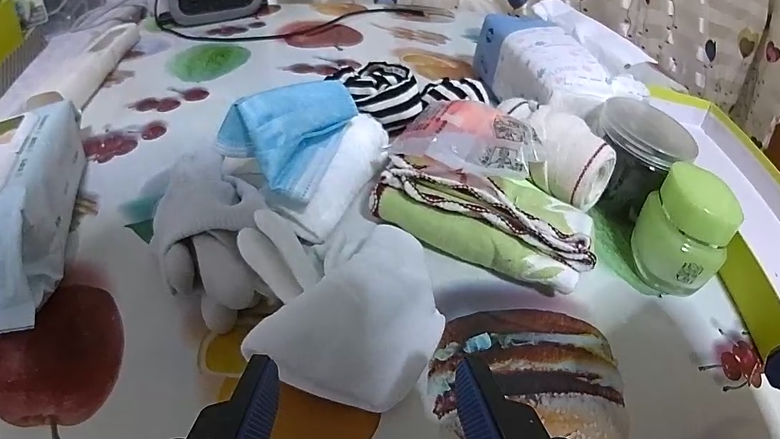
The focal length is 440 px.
Which way should the green jar be pushed to move it toward the middle of the photo, left or right?
left
Which vertical edge of the frame is not the closest one to the green jar, left or right?
left
